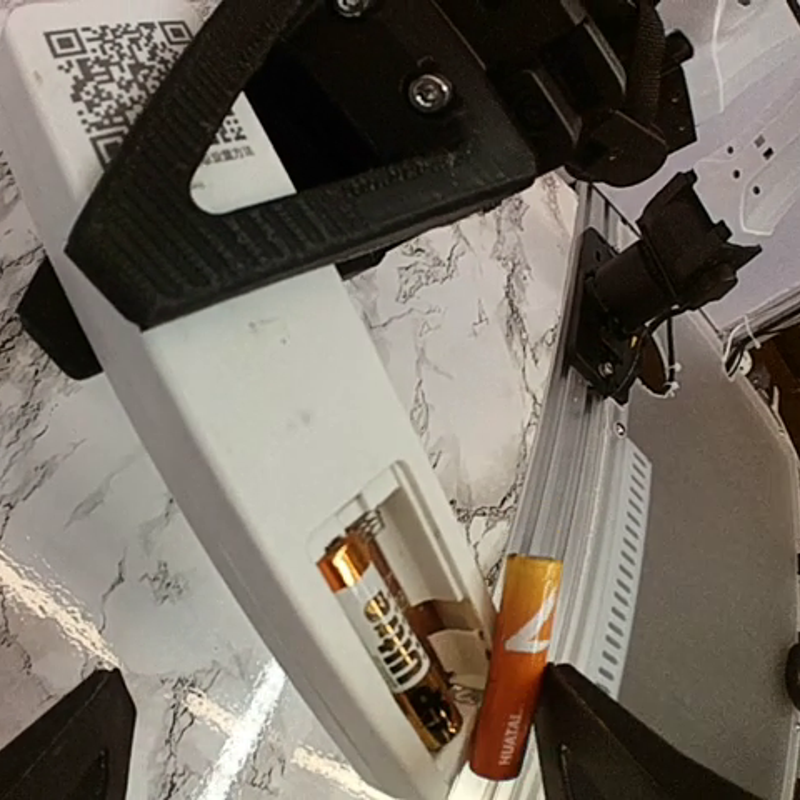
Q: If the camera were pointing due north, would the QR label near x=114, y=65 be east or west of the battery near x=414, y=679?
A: West.
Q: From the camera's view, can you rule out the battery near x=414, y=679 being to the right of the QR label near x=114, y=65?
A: No.
